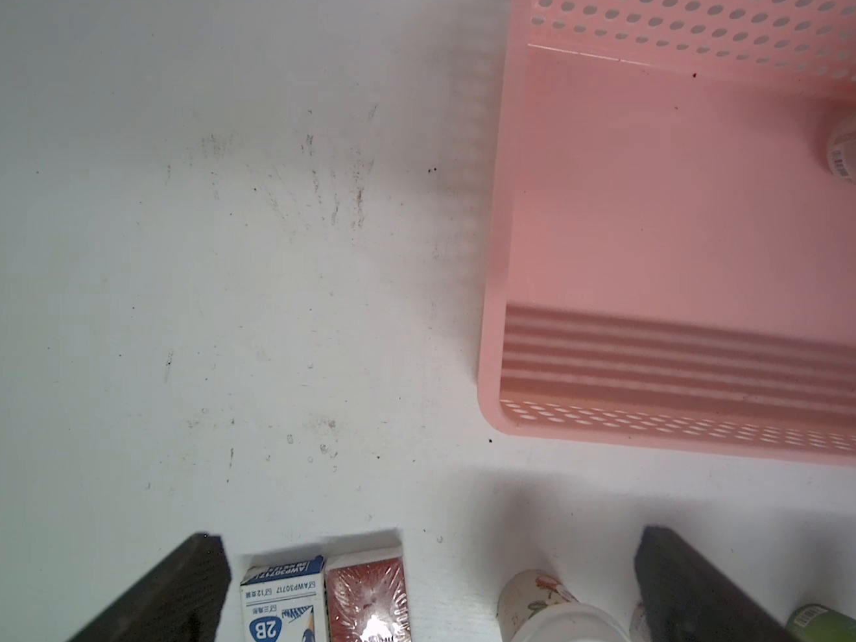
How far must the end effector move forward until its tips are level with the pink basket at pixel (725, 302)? 21.3 cm
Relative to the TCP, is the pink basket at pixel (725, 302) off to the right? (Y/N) Y
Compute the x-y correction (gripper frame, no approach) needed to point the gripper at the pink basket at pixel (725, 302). right: 20.5 cm, then down: 5.0 cm
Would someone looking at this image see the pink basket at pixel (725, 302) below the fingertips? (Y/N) N
